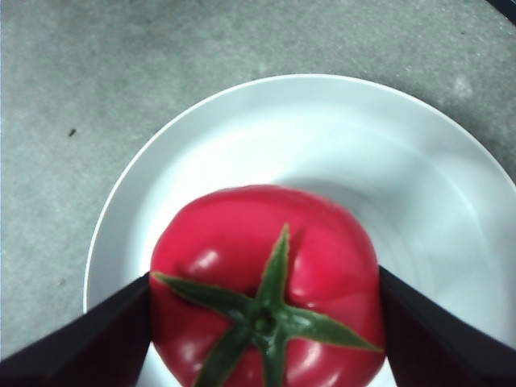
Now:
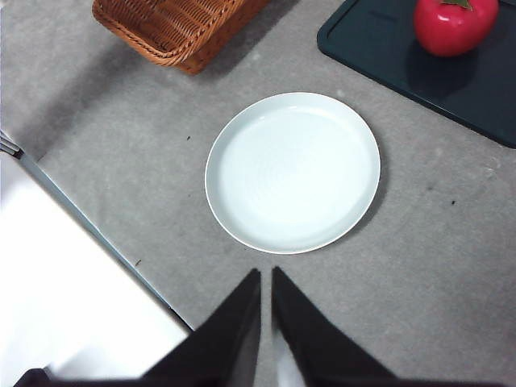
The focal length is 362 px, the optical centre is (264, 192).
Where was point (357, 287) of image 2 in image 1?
out of view
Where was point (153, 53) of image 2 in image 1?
out of view
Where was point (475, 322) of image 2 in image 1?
out of view
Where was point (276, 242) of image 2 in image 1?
out of view
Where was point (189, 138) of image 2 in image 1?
[72, 135]
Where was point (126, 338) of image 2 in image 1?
out of view
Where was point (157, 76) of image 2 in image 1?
out of view
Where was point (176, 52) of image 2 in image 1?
out of view
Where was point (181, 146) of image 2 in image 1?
[53, 152]
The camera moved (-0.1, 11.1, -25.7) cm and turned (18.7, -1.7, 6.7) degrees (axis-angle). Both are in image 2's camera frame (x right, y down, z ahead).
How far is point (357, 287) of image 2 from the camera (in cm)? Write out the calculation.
Same point in image 1: out of view, so can't triangulate
Depth by eye ≈ 34.0 cm
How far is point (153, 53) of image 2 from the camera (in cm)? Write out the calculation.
Same point in image 1: out of view, so can't triangulate
Depth by eye ≈ 42.6 cm
